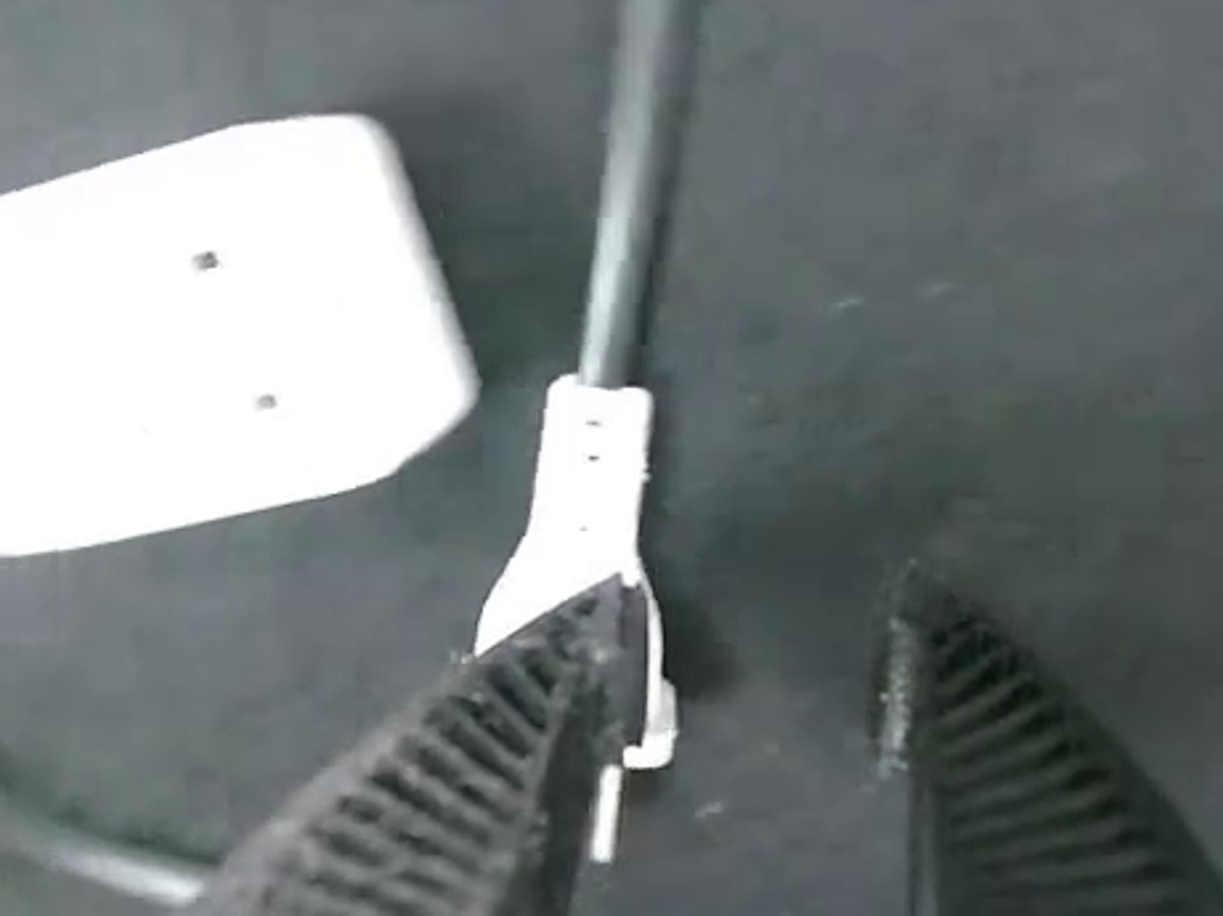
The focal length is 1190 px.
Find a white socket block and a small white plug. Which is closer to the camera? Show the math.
White socket block: pixel (155, 341), depth: about 10.7 cm
Small white plug: pixel (579, 527), depth: about 13.0 cm
Compare the depths: 10.7 < 13.0
Closer to the camera: white socket block
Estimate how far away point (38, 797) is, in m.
0.143
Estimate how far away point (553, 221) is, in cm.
12.1
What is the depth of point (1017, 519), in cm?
13.0
